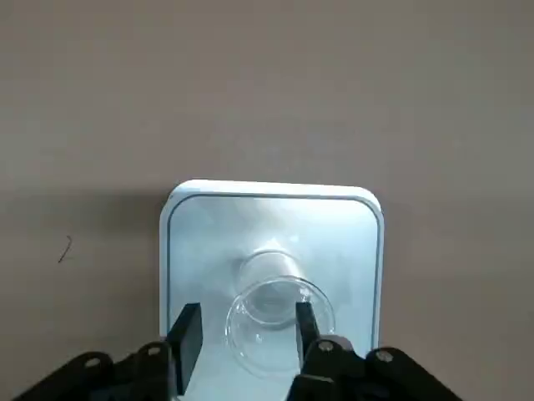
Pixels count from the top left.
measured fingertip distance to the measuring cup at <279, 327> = 6 cm
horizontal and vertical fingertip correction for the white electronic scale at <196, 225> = left: 4 cm, up: 3 cm
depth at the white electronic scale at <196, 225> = 20 cm
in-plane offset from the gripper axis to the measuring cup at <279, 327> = right: 2 cm, down: 3 cm
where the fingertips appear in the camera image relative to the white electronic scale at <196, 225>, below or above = below
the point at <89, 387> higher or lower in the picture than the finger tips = lower
